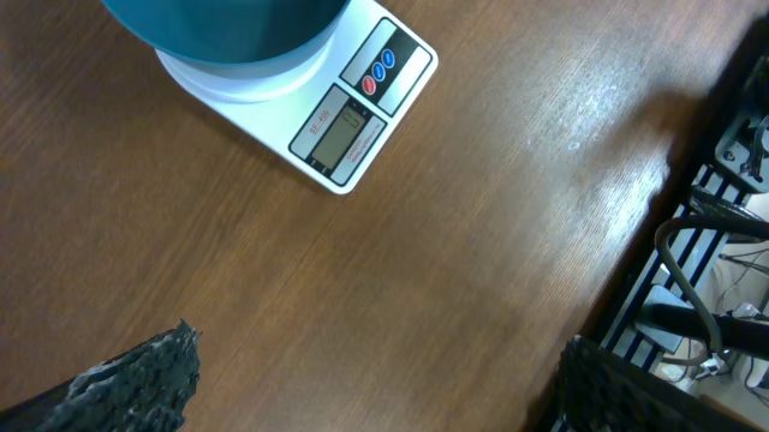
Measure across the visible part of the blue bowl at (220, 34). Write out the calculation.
True size ≈ 11.4 cm
Edges: (133, 33), (331, 33)
Size in pixels = 331 - 133 = 198 px
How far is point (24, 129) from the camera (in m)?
0.308
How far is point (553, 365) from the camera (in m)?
0.360
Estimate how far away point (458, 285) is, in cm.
35.0
